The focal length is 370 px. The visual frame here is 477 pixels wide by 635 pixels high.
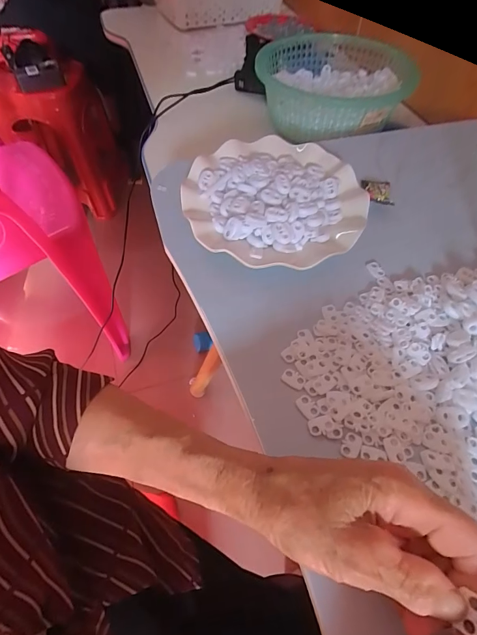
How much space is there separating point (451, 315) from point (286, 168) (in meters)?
0.211

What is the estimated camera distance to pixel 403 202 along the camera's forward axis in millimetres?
380

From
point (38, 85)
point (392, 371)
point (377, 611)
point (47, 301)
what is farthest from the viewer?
point (47, 301)

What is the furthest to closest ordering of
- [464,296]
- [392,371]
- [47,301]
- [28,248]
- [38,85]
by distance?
[47,301], [38,85], [28,248], [464,296], [392,371]

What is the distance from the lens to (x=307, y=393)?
27.7 centimetres

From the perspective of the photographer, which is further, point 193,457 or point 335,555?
point 193,457

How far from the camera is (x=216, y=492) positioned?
20.9cm

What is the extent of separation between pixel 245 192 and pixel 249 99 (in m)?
0.375

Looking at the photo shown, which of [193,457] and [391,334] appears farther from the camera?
[391,334]

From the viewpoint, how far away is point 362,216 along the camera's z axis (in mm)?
352

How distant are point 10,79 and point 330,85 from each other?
1148mm

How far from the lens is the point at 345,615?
0.721 feet

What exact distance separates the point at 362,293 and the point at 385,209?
0.361ft

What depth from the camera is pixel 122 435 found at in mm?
240

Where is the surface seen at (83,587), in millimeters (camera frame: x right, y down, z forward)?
(-126, 220, 297)

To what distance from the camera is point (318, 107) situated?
484 mm

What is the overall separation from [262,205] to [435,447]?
247mm

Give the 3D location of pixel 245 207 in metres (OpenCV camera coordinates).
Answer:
(0.007, -0.104, 0.346)

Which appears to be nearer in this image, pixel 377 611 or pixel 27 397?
pixel 377 611

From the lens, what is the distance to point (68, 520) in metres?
0.310

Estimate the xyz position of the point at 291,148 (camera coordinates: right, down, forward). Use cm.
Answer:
(5.8, -18.6, 40.1)

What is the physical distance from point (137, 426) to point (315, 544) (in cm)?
13.0

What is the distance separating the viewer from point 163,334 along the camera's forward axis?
3.554ft
